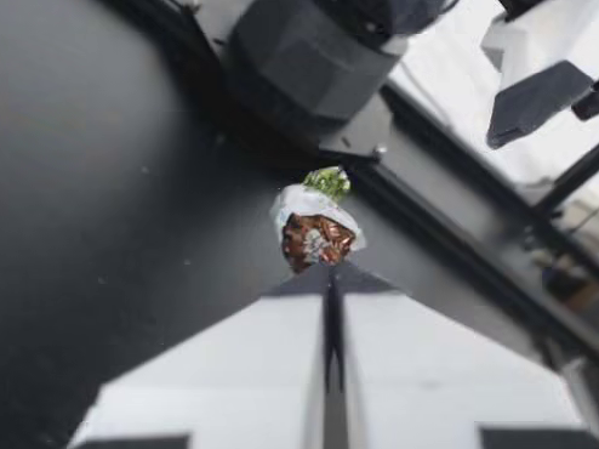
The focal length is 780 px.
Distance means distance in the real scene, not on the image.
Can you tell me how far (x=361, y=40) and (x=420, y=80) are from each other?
0.897 feet

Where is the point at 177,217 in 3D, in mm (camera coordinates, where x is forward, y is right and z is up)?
(475, -74, 4)

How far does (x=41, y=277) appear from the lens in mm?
386

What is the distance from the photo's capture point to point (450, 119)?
0.833m

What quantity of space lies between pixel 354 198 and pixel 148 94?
0.182 meters

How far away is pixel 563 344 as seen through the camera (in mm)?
691

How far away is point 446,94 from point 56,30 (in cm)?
46.5

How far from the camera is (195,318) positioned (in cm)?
43.1

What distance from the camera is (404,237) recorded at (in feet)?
2.075

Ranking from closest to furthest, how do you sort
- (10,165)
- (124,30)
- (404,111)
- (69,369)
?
(69,369) < (10,165) < (124,30) < (404,111)

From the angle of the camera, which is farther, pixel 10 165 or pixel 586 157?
pixel 586 157

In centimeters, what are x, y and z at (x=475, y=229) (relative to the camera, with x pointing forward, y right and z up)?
(72.5, 16.7, -0.5)

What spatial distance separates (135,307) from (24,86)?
157 millimetres

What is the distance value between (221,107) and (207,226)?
0.133 metres

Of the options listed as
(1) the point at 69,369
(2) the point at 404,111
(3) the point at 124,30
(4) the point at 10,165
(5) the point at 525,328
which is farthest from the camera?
(2) the point at 404,111

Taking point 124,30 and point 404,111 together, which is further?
point 404,111

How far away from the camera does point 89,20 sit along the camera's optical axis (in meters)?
0.554

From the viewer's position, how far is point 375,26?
599mm

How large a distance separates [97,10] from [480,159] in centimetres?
42.2

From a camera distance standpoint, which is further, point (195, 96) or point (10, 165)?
point (195, 96)

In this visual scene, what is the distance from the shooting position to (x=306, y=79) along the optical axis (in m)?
0.601

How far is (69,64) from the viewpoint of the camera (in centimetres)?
50.7

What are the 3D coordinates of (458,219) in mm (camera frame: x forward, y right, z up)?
(716, 149, 5)
